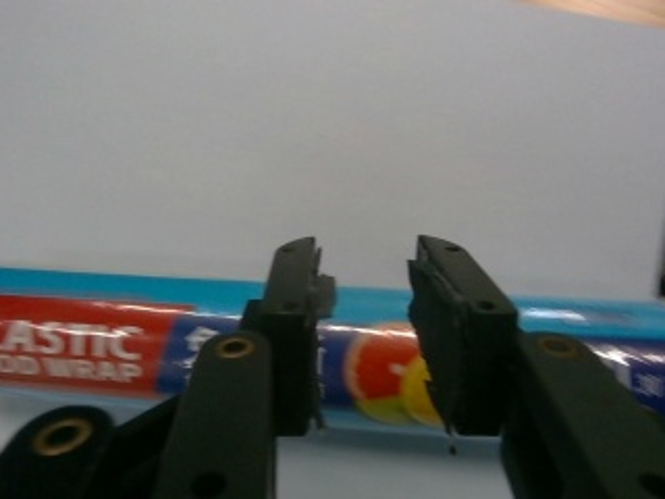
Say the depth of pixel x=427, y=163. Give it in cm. 27.9 centimetres
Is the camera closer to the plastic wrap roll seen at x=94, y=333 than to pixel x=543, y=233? yes
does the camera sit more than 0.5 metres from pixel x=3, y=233 no
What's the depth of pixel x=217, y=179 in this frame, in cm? 28.3 centimetres
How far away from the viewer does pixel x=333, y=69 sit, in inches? 12.9 inches
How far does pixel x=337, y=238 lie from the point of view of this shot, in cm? 25.7 centimetres
